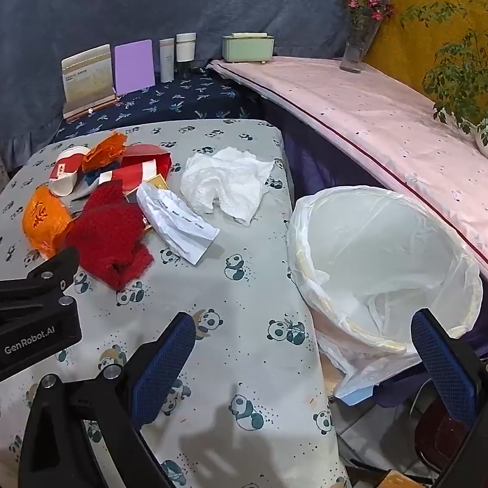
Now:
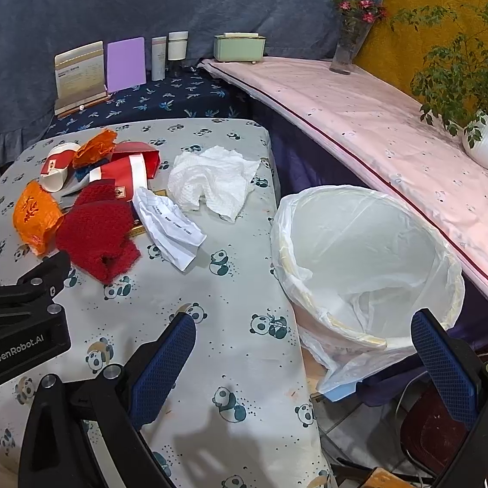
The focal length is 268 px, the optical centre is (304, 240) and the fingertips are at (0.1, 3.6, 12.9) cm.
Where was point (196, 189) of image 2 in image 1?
[210, 192]
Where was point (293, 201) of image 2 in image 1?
[308, 202]
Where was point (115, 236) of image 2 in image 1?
[125, 242]
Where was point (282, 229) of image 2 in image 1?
[299, 232]
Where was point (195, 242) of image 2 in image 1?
[207, 236]
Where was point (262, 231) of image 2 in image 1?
[277, 233]
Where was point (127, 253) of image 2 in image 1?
[139, 258]
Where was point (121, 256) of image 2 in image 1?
[133, 262]
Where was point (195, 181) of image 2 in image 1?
[208, 183]
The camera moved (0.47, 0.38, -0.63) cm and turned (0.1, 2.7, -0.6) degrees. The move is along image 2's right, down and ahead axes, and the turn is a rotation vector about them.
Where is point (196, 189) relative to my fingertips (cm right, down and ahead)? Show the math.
Same point in image 1: (210, 192)
Lens distortion: small
Corrected for the turn = (210, 192) rotated by (-0.1, -2.7, 0.6) degrees = (196, 191)
Disparity in y = 191 − 189 = 2 px, too small to triangulate
Estimated depth ≈ 30.6 cm
Right of the camera ≈ -13.3 cm
Down from the camera ≈ -6.3 cm
Offset = (right, down, depth) − fingertips = (-13.3, -6.3, 30.6) − (0.1, 3.6, 12.9) = (-13.4, -9.9, 17.7) cm
Between the fingers? no
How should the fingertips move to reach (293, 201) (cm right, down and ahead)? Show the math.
Same point in image 1: (308, 202)
Lens distortion: small
Corrected for the turn = (308, 202) rotated by (-0.1, -2.7, 0.6) degrees = (296, 202)
Disparity in x = 296 − 293 = 3 px, too small to triangulate
Estimated depth ≈ 33.0 cm
Right of the camera ≈ -1.5 cm
Down from the camera ≈ -4.9 cm
Offset = (right, down, depth) − fingertips = (-1.5, -4.9, 33.0) − (0.1, 3.6, 12.9) = (-1.6, -8.5, 20.1) cm
Between the fingers? no
